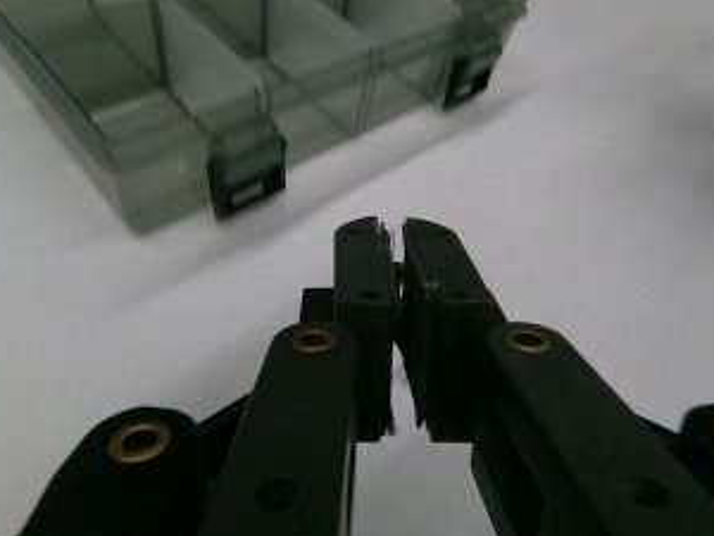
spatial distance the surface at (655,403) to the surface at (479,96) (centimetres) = 16
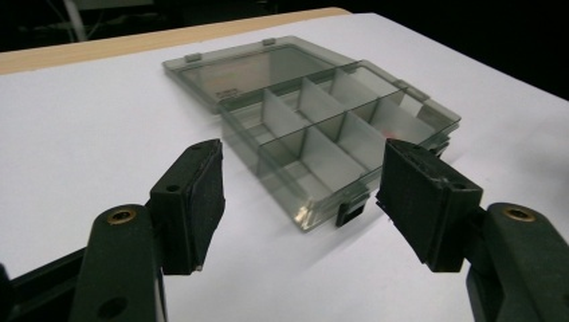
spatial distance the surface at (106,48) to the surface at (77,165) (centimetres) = 23
